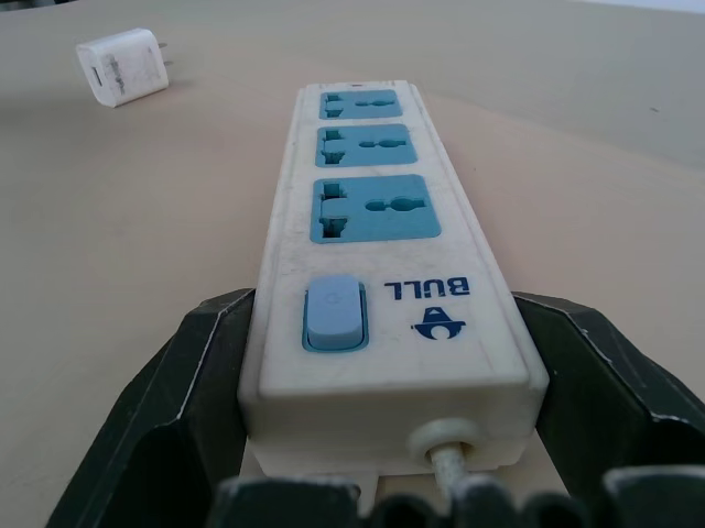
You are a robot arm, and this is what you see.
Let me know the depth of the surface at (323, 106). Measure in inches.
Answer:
approximately 6.6 inches
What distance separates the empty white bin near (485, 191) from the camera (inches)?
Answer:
no empty white bin in this image
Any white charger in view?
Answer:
yep
